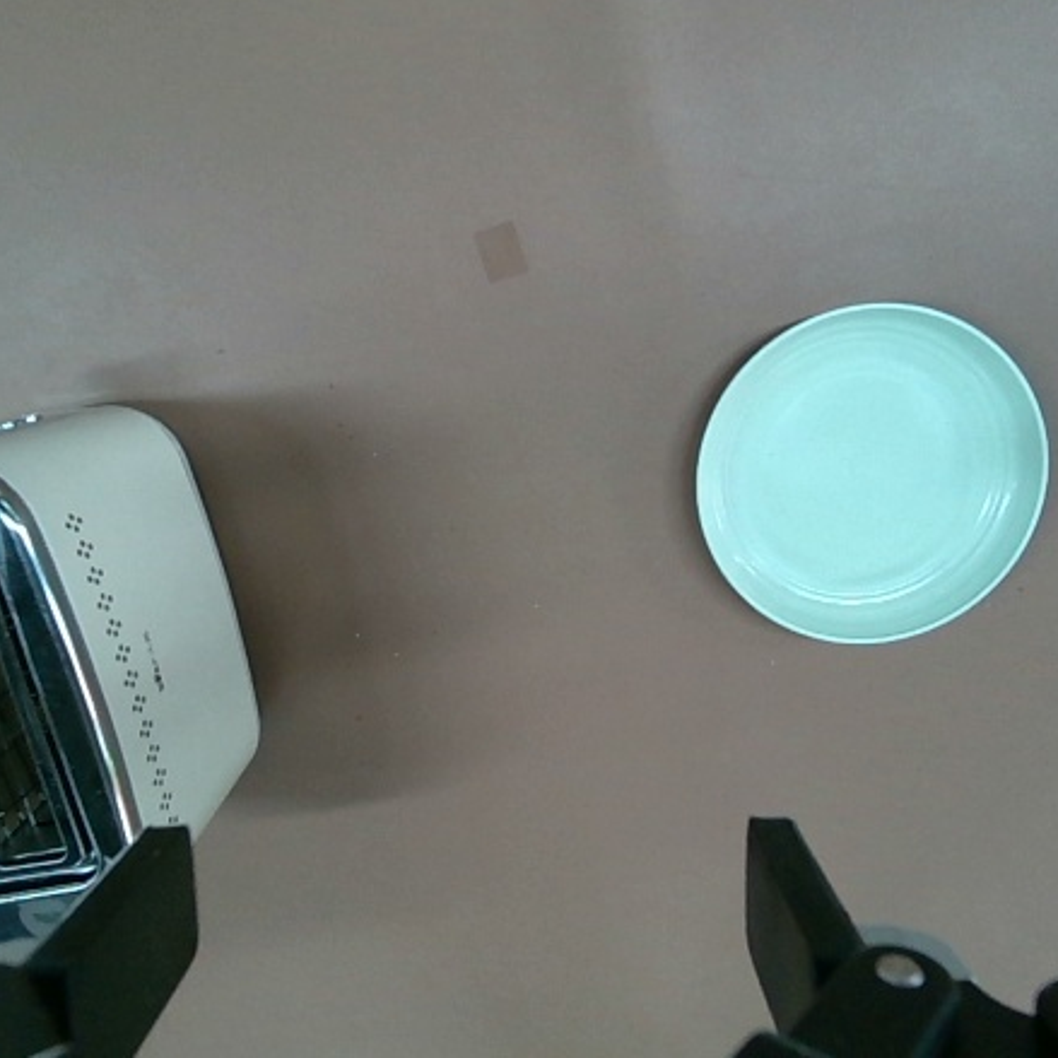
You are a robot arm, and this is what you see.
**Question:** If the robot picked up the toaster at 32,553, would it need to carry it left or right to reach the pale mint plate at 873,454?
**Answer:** right

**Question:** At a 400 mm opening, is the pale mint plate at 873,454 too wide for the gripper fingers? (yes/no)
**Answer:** no

